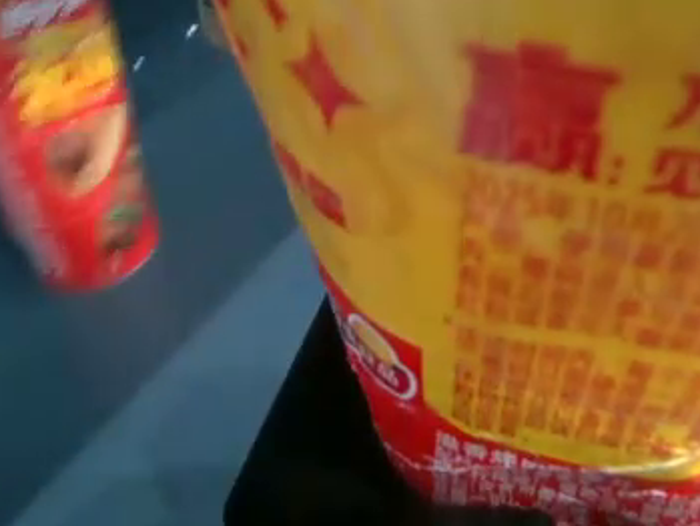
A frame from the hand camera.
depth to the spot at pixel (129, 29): 46.9 cm
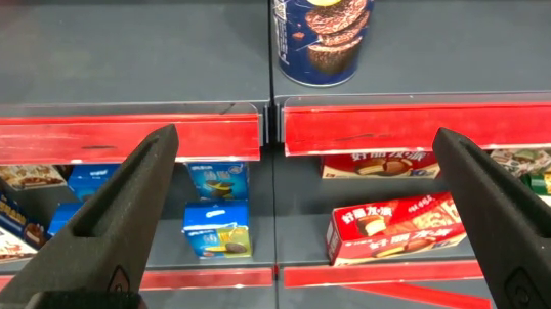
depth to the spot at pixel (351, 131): 26.6 cm
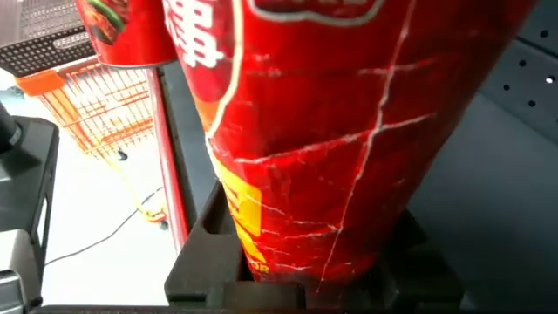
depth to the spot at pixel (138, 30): 18.4 cm
